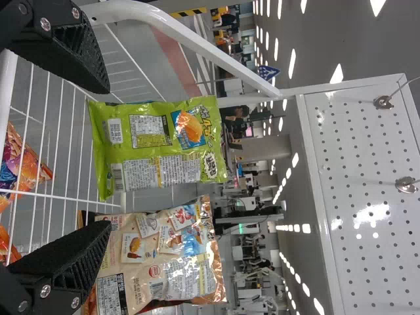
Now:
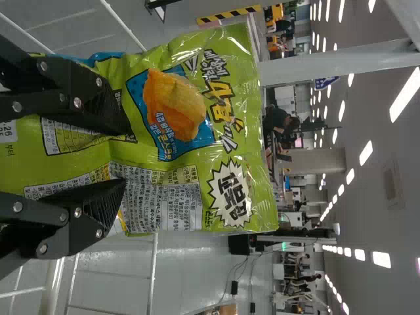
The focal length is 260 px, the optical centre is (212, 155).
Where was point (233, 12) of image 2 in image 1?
[182, 13]
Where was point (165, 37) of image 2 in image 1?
[119, 37]
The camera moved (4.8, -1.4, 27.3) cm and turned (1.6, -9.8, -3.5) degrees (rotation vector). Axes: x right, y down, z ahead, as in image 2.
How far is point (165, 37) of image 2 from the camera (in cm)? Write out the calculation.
Match in image 1: (119, 37)
Lens distortion: small
Corrected for the turn = (119, 37) rotated by (-1.6, 9.8, 3.5) degrees = (174, 47)
Disparity in y = 47 - 37 = 10 px
Pixels from centre = 47 - 155 = -108 px
Depth = (focal length * move down - pixels from centre * move ahead) / disparity = (260 * (-1.4) - (-108) * 27.3) / 10 = (-364 - (-2948.4)) / 10 = 2584.4 / 10 = 258.4 cm
